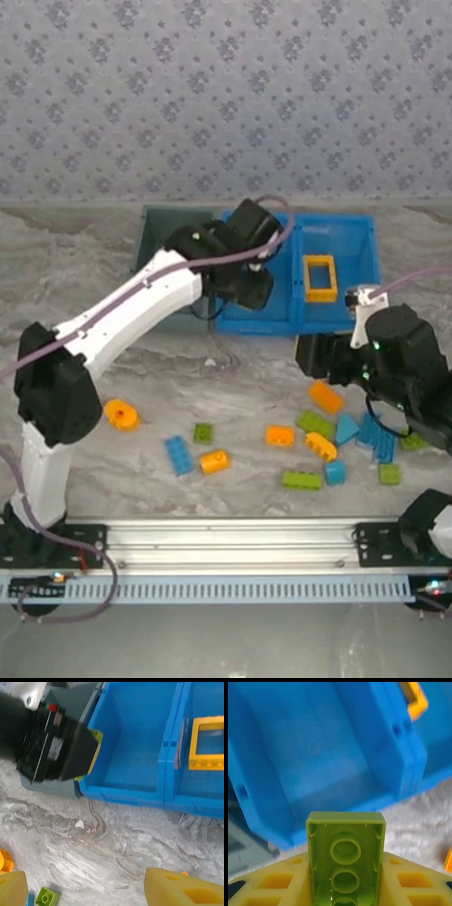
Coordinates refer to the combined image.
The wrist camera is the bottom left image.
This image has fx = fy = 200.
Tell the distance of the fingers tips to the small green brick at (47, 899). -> 29.6 centimeters
